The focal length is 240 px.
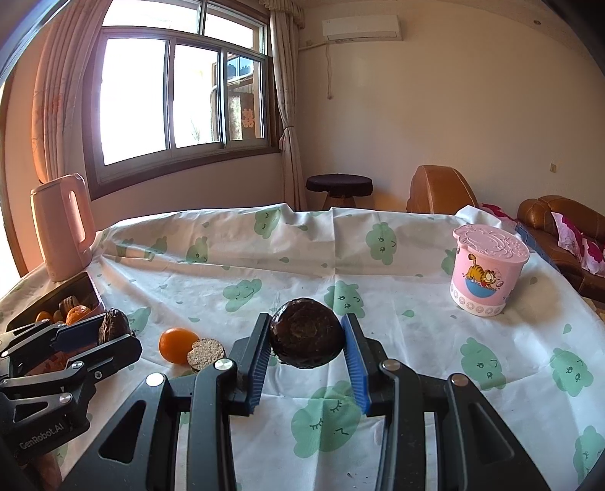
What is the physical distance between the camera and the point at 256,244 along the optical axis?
0.345m

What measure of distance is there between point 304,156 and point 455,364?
100.16 inches

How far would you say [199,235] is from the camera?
1.212 ft

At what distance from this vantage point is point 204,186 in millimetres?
1522

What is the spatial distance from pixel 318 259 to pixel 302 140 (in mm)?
2388

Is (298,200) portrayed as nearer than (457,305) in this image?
No

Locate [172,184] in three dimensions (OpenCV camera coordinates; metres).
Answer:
(-0.818, -0.396, 1.282)

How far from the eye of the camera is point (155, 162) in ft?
3.891

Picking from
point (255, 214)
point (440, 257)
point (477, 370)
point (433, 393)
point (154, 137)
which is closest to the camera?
point (433, 393)

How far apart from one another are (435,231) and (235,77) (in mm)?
2129

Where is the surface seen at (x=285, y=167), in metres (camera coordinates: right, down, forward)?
(-0.168, -0.783, 2.258)

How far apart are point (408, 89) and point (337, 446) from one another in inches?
98.57

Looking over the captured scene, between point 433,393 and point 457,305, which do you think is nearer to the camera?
point 433,393

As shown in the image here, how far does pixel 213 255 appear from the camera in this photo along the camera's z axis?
34.9cm

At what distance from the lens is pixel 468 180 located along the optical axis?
1787mm

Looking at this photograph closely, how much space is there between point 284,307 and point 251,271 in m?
0.214

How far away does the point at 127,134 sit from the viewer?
0.990 meters

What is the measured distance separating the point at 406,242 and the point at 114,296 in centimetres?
44.4

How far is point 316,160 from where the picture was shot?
7.954 ft

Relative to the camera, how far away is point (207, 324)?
0.225 meters

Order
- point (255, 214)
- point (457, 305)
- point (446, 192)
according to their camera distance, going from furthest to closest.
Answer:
point (446, 192) > point (255, 214) > point (457, 305)

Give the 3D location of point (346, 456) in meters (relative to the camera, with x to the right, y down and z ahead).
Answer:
(0.028, 0.135, 0.103)

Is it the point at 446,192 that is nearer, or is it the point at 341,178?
the point at 446,192
